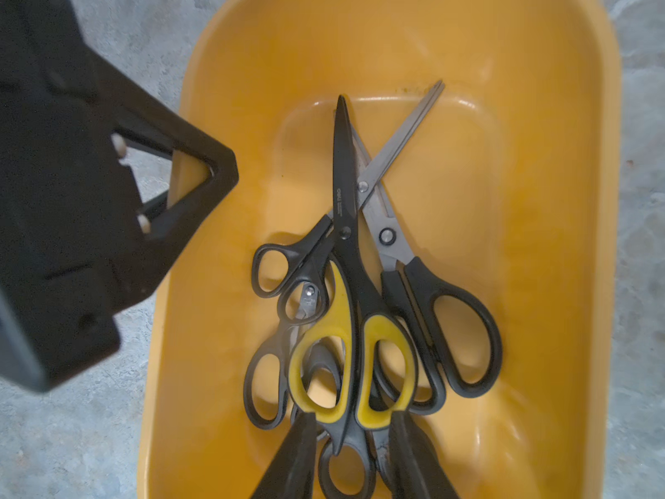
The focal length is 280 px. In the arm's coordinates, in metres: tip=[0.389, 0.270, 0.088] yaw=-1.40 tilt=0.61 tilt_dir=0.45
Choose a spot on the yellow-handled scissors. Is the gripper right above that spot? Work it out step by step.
Yellow-handled scissors: at (357, 319)
Spot straight below the gripper: (373, 378)
Offset right in the picture ~ -0.008 m
Offset up in the picture ~ 0.029 m
Picture right, in the arm's axes = (cos(yaw), sin(yaw)) = (cos(-1.40), sin(-1.40)) = (0.170, -0.985)
Picture up, in the arm's axes = (-sin(yaw), cos(yaw)) = (0.985, 0.170)
Move = offset right * picture right + offset up * picture up = -0.008 * (0.170, -0.985) + 0.029 * (0.985, 0.170) = (0.027, 0.013) m
New position = tip + move = (0.389, 0.270) + (0.027, 0.013) = (0.416, 0.283) m
Distance to move = sqrt(0.027**2 + 0.013**2) = 0.030 m
Lined up (within 0.02 m)? 0.030 >= 0.02, so no
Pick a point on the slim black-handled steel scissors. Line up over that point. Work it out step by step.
Slim black-handled steel scissors: at (304, 262)
Spot straight below the gripper: (373, 378)
Offset right in the picture ~ -0.041 m
Offset up in the picture ~ 0.059 m
Picture right, in the arm's axes = (cos(yaw), sin(yaw)) = (cos(-1.40), sin(-1.40)) = (0.170, -0.985)
Picture up, in the arm's axes = (-sin(yaw), cos(yaw)) = (0.985, 0.170)
Move = offset right * picture right + offset up * picture up = -0.041 * (0.170, -0.985) + 0.059 * (0.985, 0.170) = (0.051, 0.050) m
New position = tip + move = (0.389, 0.270) + (0.051, 0.050) = (0.440, 0.320) m
Distance to move = sqrt(0.051**2 + 0.050**2) = 0.071 m
Lined up to begin with (within 0.02 m)? 0.071 >= 0.02, so no
